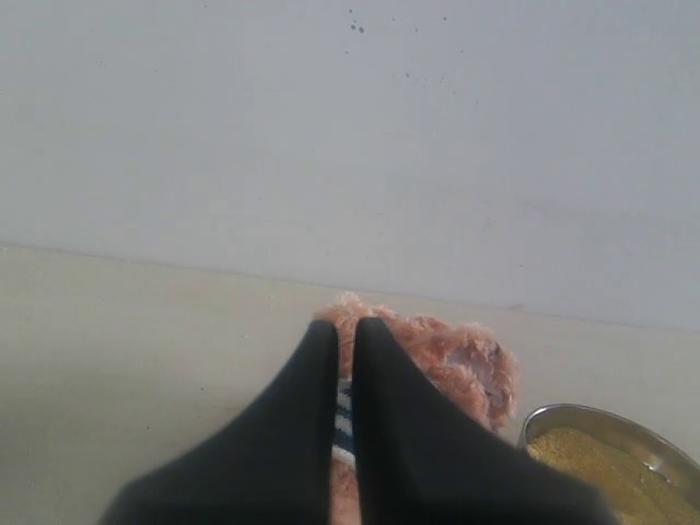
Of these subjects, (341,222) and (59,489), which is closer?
(59,489)

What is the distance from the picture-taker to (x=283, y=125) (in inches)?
24.94

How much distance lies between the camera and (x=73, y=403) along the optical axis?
43.9cm

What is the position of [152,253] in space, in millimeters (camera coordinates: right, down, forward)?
(-252, 19, 698)

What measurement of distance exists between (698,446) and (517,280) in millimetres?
273

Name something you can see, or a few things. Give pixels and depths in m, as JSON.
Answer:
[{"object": "teddy bear", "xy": [458, 361], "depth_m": 0.395}]

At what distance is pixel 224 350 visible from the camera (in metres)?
0.548

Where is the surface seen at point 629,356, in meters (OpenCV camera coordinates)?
(0.357, 0.150, 0.690)

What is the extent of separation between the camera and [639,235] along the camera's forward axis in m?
0.711

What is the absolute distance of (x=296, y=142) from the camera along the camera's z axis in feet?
2.109

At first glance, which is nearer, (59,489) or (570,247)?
(59,489)

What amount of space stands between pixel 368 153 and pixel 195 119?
0.676ft

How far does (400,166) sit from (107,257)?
0.393 m

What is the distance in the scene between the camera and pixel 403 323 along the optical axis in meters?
0.419

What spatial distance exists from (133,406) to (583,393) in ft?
1.480

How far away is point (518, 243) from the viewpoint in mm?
710

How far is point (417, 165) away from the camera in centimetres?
66.0

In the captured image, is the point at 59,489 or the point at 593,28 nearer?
the point at 59,489
